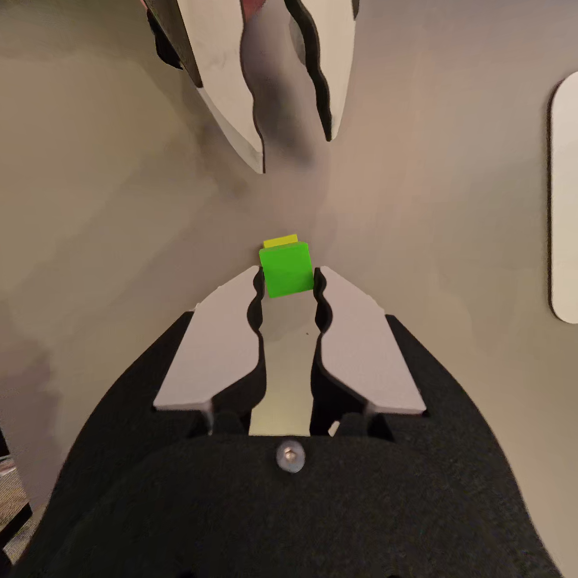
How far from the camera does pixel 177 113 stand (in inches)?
7.07

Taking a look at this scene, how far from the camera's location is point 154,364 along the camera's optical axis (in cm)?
7.2

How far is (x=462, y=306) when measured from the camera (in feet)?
0.755

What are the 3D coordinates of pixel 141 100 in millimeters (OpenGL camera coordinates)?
(-107, 136, -175)

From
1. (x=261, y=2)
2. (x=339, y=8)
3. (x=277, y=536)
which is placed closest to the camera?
(x=277, y=536)

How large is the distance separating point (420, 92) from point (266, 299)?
0.697 feet

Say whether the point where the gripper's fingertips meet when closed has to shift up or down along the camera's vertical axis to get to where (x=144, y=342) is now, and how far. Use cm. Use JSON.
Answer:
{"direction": "down", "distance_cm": 5.4}

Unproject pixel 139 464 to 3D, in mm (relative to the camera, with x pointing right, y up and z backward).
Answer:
(-30, -35, -48)

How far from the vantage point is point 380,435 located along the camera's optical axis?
0.062 meters

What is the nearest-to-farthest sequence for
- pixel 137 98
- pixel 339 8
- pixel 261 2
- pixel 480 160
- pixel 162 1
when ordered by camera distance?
pixel 162 1 < pixel 339 8 < pixel 261 2 < pixel 137 98 < pixel 480 160

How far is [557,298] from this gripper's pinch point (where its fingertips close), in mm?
278

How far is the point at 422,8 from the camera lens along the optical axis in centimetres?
19.1

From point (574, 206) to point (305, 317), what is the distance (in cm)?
27.1

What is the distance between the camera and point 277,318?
21.0 cm

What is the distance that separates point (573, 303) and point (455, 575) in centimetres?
32.9

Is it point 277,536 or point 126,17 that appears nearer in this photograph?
point 277,536

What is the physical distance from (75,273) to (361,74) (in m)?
0.271

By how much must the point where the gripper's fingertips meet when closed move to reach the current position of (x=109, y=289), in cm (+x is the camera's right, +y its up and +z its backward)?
(-14.1, -1.1, -4.7)

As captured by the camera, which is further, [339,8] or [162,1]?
[339,8]

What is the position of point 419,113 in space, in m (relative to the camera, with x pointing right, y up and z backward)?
(0.108, 0.146, -0.201)

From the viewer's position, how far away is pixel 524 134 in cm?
21.4

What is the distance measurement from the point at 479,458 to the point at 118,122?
25.9 centimetres

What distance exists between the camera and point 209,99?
0.411ft

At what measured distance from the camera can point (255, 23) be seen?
178 mm

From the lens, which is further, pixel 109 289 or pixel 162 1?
pixel 109 289

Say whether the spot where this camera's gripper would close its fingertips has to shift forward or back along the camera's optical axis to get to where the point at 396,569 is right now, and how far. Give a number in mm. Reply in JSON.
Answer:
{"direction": "back", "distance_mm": 106}

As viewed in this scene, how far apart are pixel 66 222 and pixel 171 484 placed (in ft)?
0.703
